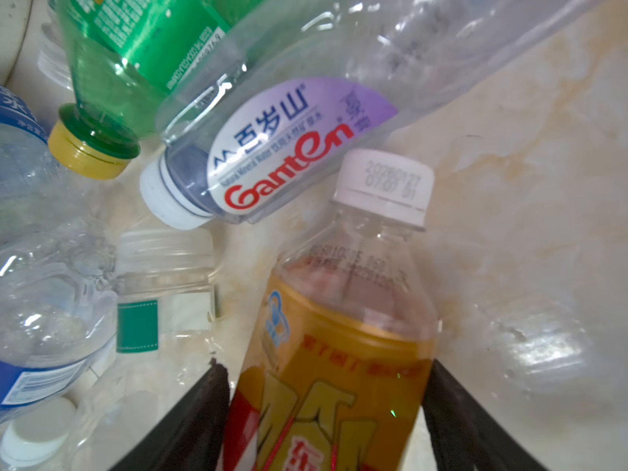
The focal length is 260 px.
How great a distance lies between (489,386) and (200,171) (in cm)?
13.4

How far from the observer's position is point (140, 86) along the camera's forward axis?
0.106 meters

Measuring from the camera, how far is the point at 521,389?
101 mm

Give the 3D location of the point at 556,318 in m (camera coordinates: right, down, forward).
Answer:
(0.090, 0.028, 0.095)

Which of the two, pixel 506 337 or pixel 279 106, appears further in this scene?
pixel 506 337

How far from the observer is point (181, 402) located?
0.078 m

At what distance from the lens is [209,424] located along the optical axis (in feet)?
0.272

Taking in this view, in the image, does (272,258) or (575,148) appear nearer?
(575,148)

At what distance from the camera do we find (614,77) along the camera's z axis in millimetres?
85

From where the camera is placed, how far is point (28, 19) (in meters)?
0.199

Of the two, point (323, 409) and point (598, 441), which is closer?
point (323, 409)

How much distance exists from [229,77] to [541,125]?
11.3 cm

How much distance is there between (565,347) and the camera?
95 mm

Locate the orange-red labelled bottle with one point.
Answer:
[345, 326]

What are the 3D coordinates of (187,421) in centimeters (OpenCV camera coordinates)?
(-3.3, 4.5, 7.2)

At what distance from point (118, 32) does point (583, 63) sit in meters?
0.165

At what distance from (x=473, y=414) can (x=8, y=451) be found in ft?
0.847

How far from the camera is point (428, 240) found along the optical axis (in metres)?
0.109
